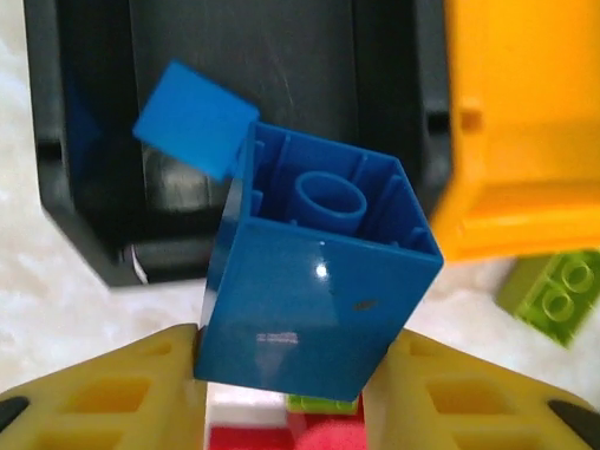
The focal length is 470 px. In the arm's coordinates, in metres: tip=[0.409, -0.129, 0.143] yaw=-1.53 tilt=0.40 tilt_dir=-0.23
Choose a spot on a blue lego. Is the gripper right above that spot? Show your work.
Blue lego: pixel (326, 255)
Going straight down, the gripper lands at: (286, 351)
Error right in the image ≈ 0.004 m
Error up in the image ≈ 0.024 m
Image right, in the arm's axes = (cos(yaw), sin(yaw)) = (cos(-1.53), sin(-1.53)) = (0.041, -0.999)
Image up, in the arm's axes = (-sin(yaw), cos(yaw)) = (0.999, 0.041)
Move = error right × image right + error up × image up = 0.004 × (0.041, -0.999) + 0.024 × (0.999, 0.041) = (0.024, -0.003) m
Target = tip + move = (0.409, -0.129) + (0.024, -0.003) = (0.433, -0.132) m
Distance to move = √(0.024² + (-0.003)²) = 0.024 m
Lined up (within 0.02 m)? 0.024 ≥ 0.02, so no
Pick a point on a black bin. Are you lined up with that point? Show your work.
Black bin: pixel (299, 0)
Going straight down, the gripper lands at: (286, 351)
Error right in the image ≈ 0.018 m
Error up in the image ≈ 0.106 m
Image right, in the arm's axes = (cos(yaw), sin(yaw)) = (cos(-1.53), sin(-1.53)) = (0.041, -0.999)
Image up, in the arm's axes = (-sin(yaw), cos(yaw)) = (0.999, 0.041)
Move = error right × image right + error up × image up = 0.018 × (0.041, -0.999) + 0.106 × (0.999, 0.041) = (0.107, -0.014) m
Target = tip + move = (0.409, -0.129) + (0.107, -0.014) = (0.516, -0.143) m
Distance to move = √(0.107² + (-0.014)²) = 0.108 m
Lined up (within 0.02 m)? 0.108 ≥ 0.02, so no
